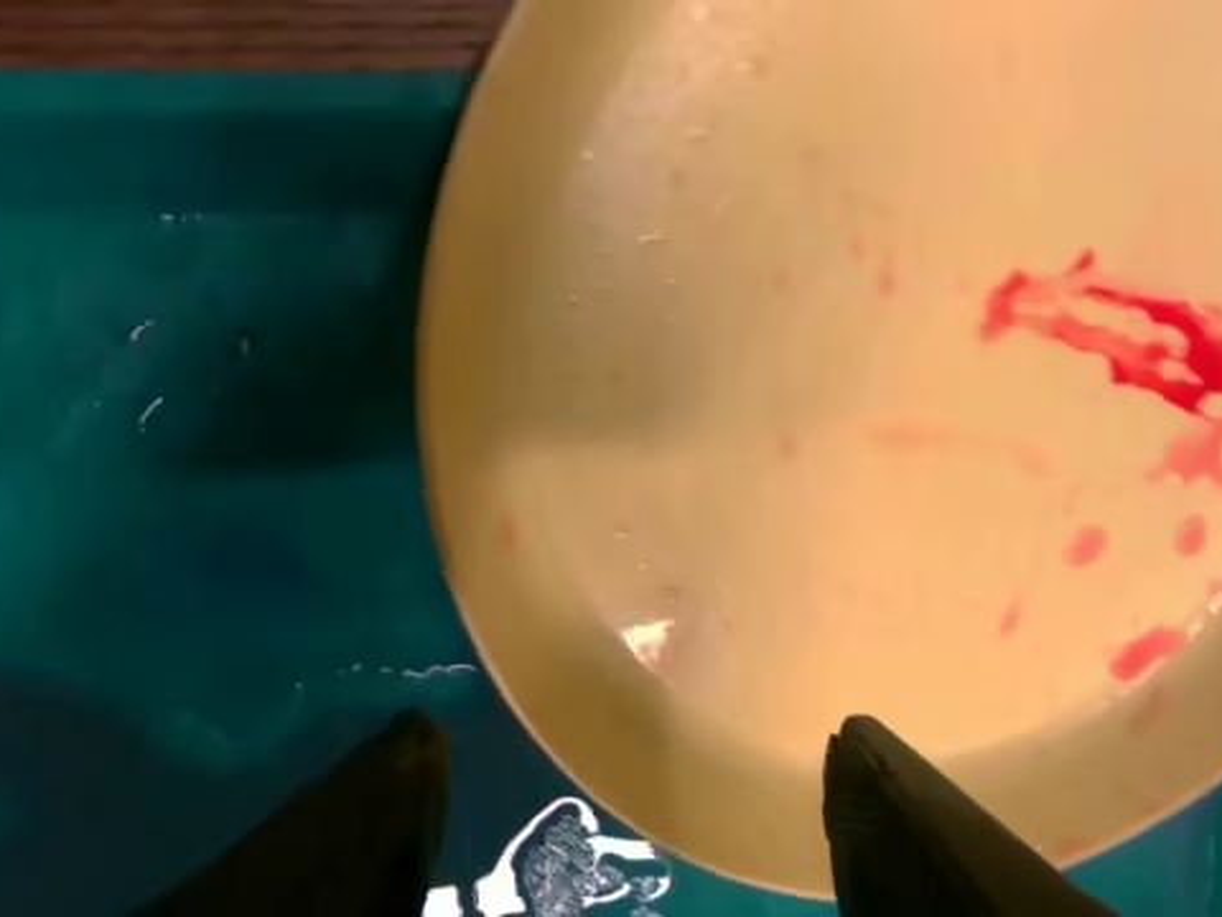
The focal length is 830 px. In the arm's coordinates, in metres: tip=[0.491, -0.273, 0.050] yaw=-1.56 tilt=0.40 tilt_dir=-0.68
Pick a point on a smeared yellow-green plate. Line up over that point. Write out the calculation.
Smeared yellow-green plate: pixel (889, 383)
Spot straight below the gripper: (575, 646)
Gap right in the image ≈ 0.052 m
Gap up in the image ≈ 0.040 m
Image right, in the arm's axes = (cos(yaw), sin(yaw)) = (cos(-1.56), sin(-1.56)) = (0.011, -1.000)
Image up, in the arm's axes = (-sin(yaw), cos(yaw)) = (1.000, 0.011)
Move = gap right × image right + gap up × image up = 0.052 × (0.011, -1.000) + 0.040 × (1.000, 0.011) = (0.041, -0.052) m
Target = tip + move = (0.491, -0.273) + (0.041, -0.052) = (0.532, -0.325) m
Length of the move = √(0.041² + (-0.052)²) = 0.066 m
Lined up already (within 0.02 m)? 0.066 ≥ 0.02, so no
